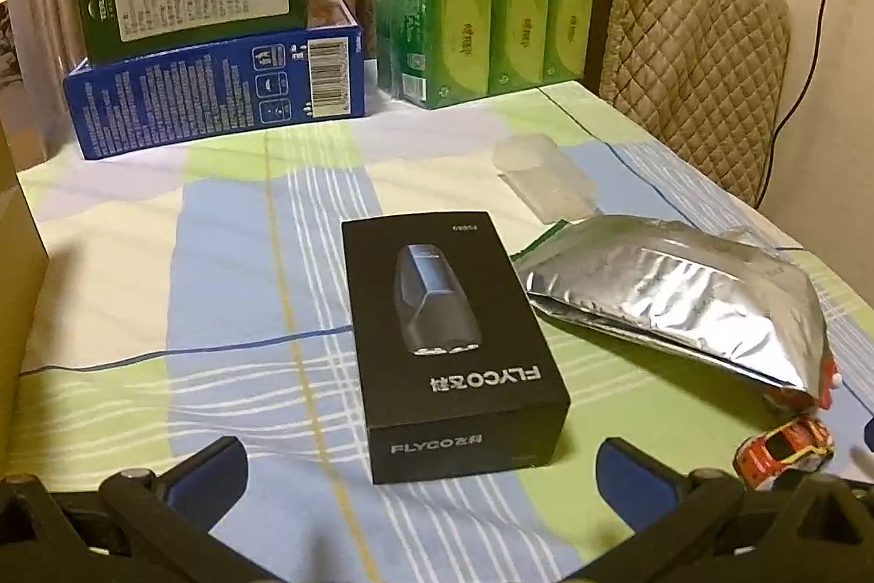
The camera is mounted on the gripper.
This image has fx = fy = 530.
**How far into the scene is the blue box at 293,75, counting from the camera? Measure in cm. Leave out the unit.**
42.9

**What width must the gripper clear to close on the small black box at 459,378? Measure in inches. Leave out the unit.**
3.0

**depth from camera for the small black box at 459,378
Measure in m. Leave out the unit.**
0.201

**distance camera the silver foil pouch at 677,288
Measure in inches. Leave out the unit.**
9.6

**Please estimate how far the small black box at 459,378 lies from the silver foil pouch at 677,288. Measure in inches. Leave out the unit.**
5.0

